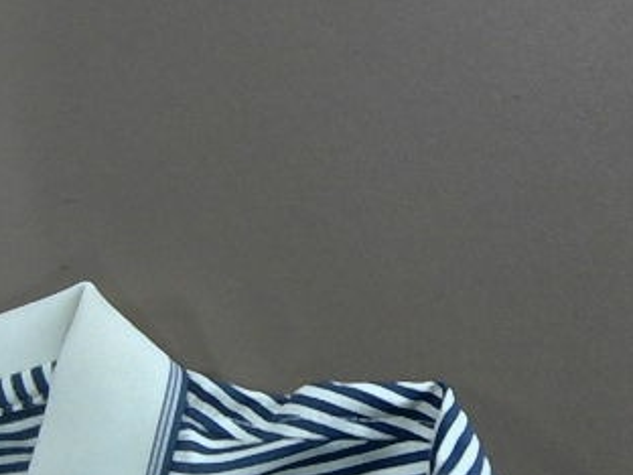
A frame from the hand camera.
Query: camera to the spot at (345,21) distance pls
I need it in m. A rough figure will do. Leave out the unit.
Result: 0.29
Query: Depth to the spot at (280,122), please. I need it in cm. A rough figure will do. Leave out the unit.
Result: 29
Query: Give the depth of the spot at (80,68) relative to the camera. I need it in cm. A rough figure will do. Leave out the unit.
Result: 31
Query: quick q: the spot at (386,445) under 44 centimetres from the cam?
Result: yes
